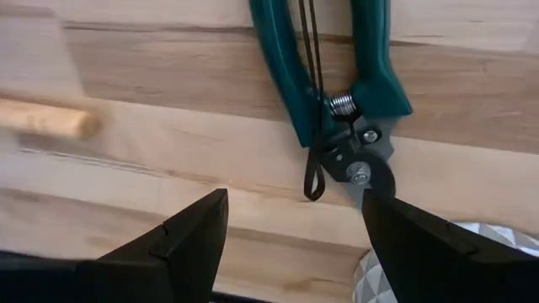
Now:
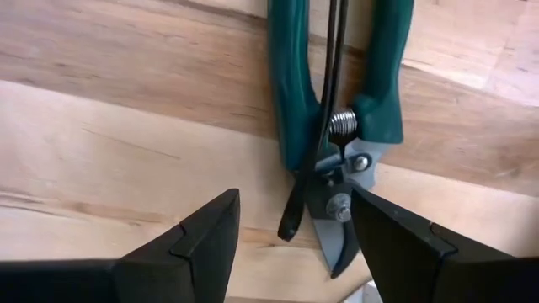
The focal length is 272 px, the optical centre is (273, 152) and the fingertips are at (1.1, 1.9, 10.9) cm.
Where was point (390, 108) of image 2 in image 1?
[387, 88]
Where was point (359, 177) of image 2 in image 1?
[374, 146]
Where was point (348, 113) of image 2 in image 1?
[345, 96]
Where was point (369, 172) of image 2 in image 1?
[383, 142]
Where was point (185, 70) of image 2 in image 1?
[213, 79]
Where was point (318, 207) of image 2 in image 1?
[338, 173]
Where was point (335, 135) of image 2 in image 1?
[338, 116]
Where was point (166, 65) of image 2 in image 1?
[199, 77]
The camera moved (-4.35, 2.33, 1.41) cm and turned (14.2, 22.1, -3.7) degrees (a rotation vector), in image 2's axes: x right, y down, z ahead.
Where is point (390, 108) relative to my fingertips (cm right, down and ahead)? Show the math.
In image 1: (387, 88)
Lens distortion: small
With the camera's turn undone = (387, 88) rotated by (-14.2, -22.1, 3.7) degrees = (276, 163)
Disparity in x = 276 − 390 = -114 px
Pixels from centre = 276 − 273 = 3 px
Depth = (focal length × move right − pixels from centre × move ahead) / disparity = (272 × (-4.35) − 3 × 1.41) / (-114) = (-1183.2 − 4.23) / (-114) = -1187.43 / (-114) = 10.4 cm
Right of the camera = (x − centre x) × depth / focal length = (390 − 273) × 10.4 / 272 = 4.5 cm
Down from the camera = (y − centre y) × depth / focal length = (108 − 152) × 10.4 / 272 = -1.7 cm
Offset = (right, down, depth) − fingertips = (4.5, -1.7, 10.4) − (1.1, 1.9, 10.9) = (3.4, -3.6, -0.5) cm
Between the fingers? no
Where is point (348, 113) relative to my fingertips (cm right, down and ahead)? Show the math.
In image 1: (345, 96)
Lens distortion: small
With the camera's turn undone = (345, 96) rotated by (-14.2, -22.1, 3.7) degrees = (239, 167)
Disparity in x = 239 − 348 = -109 px
Pixels from centre = 239 − 273 = -34 px
Depth = (focal length × move right − pixels from centre × move ahead) / disparity = (272 × (-4.35) − (-34) × 1.41) / (-109) = (-1183.2 − (-47.94)) / (-109) = -1135.26 / (-109) = 10.4 cm
Right of the camera = (x − centre x) × depth / focal length = (348 − 273) × 10.4 / 272 = 2.9 cm
Down from the camera = (y − centre y) × depth / focal length = (113 − 152) × 10.4 / 272 = -1.5 cm
Offset = (right, down, depth) − fingertips = (2.9, -1.5, 10.4) − (1.1, 1.9, 10.9) = (1.8, -3.4, -0.5) cm
Between the fingers? no
